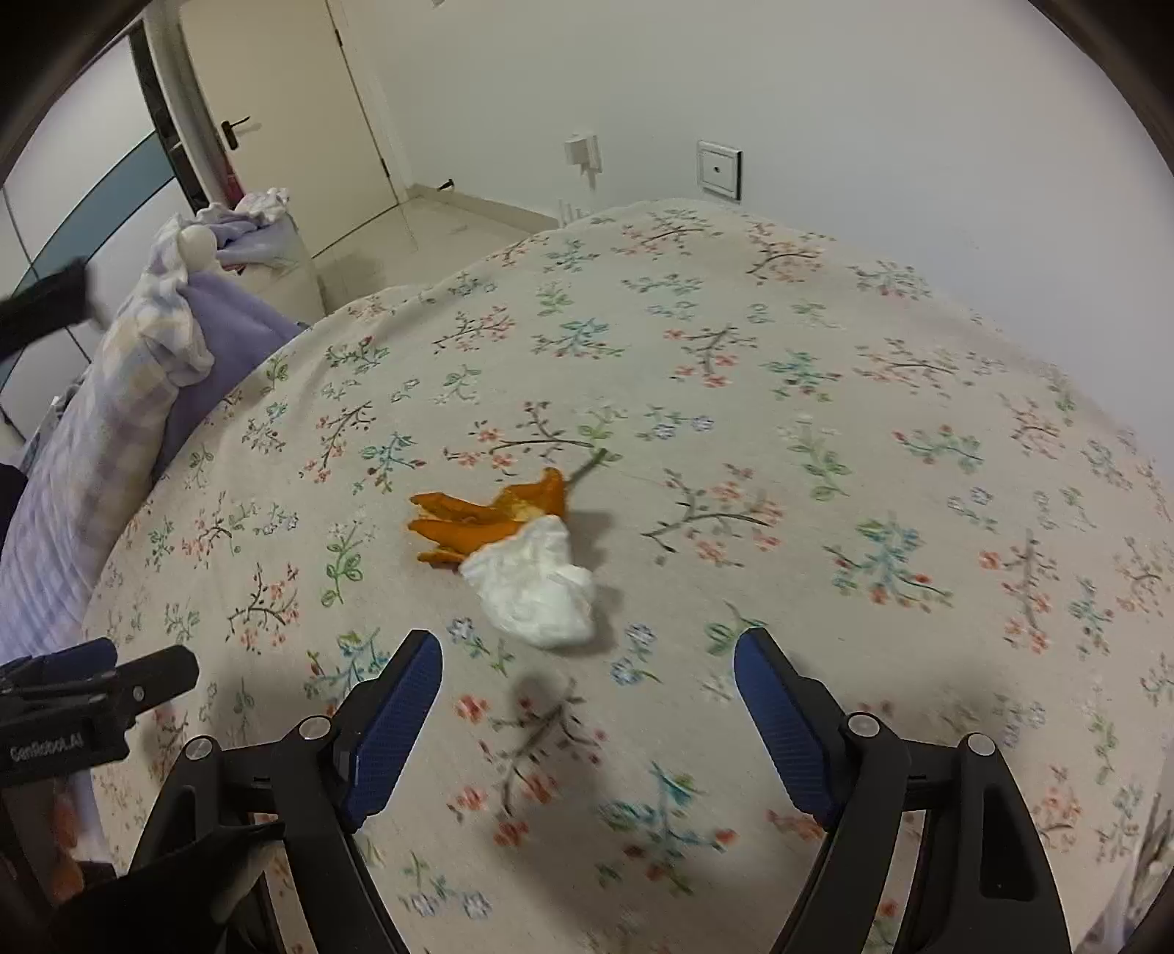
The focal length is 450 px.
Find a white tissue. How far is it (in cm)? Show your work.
Location: (536, 594)
Edges: (489, 619), (583, 568)
Size in pixels = sqrt((583 - 489)**2 + (619 - 568)**2) = 107 px
True size ~ 3.5 cm
Depth = focal length * true size / size in pixels = 450 * 3.5 / 107 = 14.7 cm
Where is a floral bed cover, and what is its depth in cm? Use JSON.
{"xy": [833, 461], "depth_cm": 17.6}
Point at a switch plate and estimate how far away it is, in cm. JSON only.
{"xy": [719, 164], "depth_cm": 50.9}
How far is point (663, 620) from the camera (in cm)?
15.1
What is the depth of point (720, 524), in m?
0.17
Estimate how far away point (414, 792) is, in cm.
12.5
